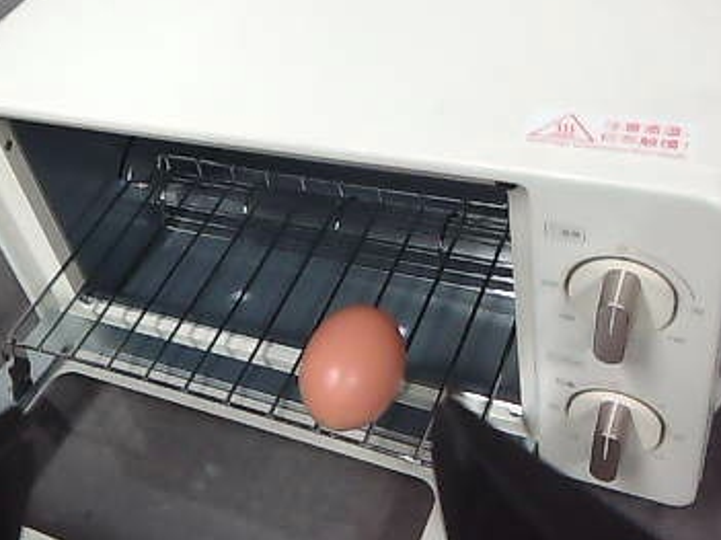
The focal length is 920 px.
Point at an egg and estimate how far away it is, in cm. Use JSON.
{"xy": [354, 366], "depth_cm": 39.3}
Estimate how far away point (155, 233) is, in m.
0.599
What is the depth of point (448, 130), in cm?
33.8
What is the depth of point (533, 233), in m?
0.329
